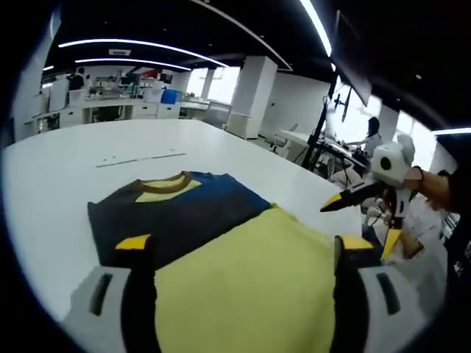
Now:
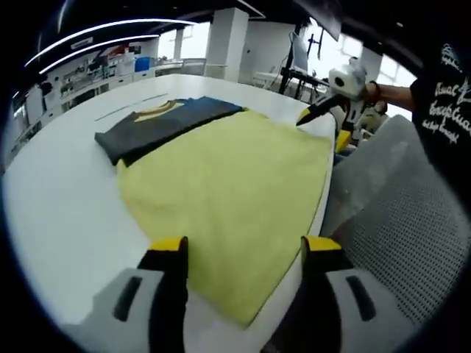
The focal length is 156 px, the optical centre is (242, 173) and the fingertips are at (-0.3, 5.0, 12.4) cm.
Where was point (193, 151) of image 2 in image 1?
[207, 288]
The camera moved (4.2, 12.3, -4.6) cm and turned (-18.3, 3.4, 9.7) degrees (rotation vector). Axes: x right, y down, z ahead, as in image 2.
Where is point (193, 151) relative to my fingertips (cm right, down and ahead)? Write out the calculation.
In image 1: (207, 288)
Lens distortion: too large to triangulate
Depth ≈ 22.3 cm
Right of the camera ≈ -7.4 cm
Down from the camera ≈ -3.4 cm
Offset = (right, down, depth) − fingertips = (-7.4, -3.4, 22.3) − (-0.3, 5.0, 12.4) = (-7.1, -8.4, 9.9) cm
Would the fingertips close on that exact spot? no
